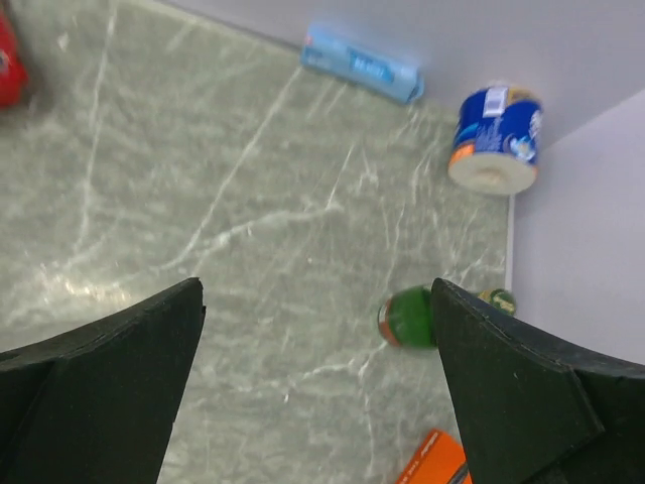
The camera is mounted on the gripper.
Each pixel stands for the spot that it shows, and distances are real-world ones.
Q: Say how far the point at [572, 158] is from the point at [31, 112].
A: Estimated: 658 millimetres.
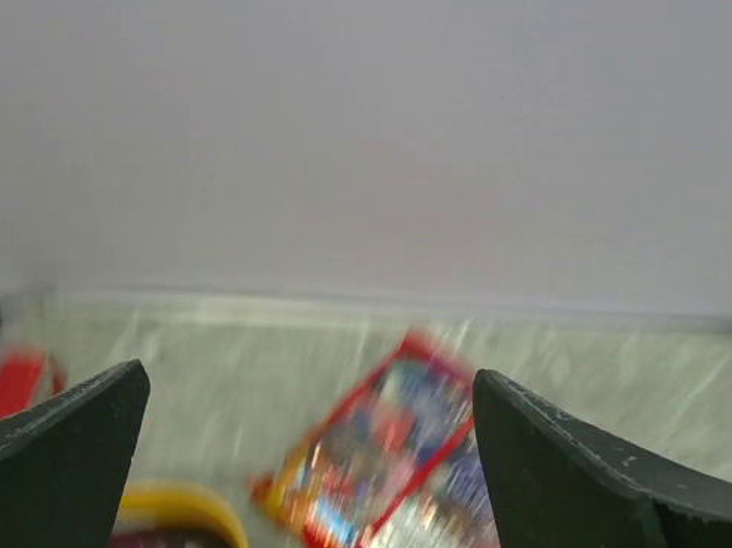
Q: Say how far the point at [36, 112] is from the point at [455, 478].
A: Estimated: 414 millimetres.
